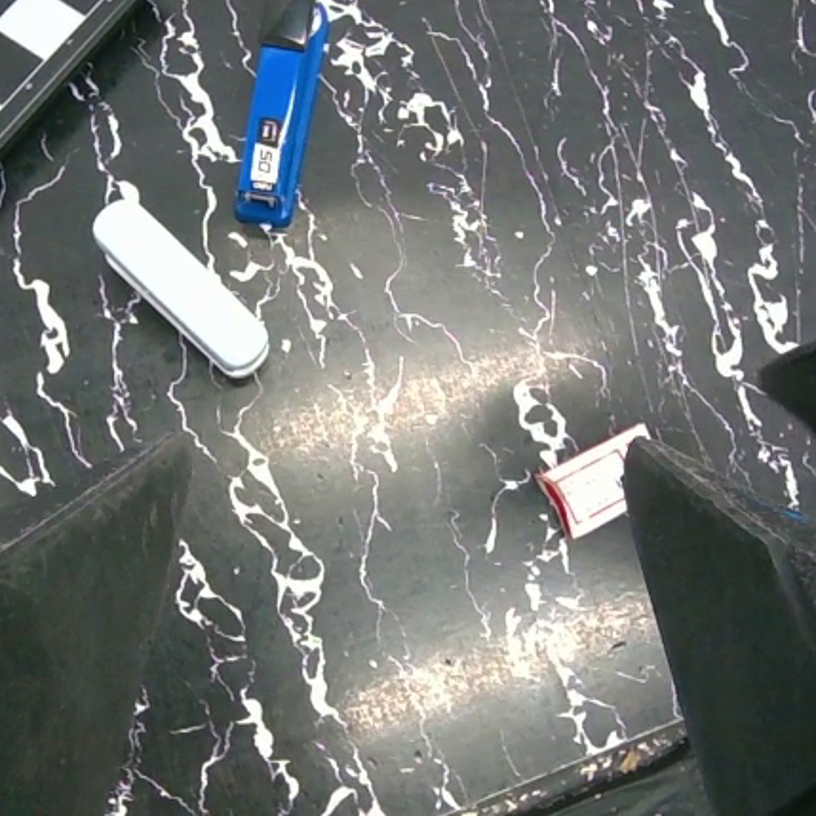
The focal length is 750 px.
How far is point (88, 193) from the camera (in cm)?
41.8
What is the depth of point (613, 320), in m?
0.450
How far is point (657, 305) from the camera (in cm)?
45.6
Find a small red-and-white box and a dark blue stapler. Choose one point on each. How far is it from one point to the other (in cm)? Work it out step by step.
Small red-and-white box: pixel (584, 487), depth ≈ 41.2 cm
Dark blue stapler: pixel (297, 18), depth ≈ 39.9 cm
Gap in the image plane ≈ 29.9 cm
Depth gap = 41.2 - 39.9 = 1.3 cm
Distance = √(gap in the image plane² + depth gap²) = √(29.9² + 1.3²) = 29.9 cm
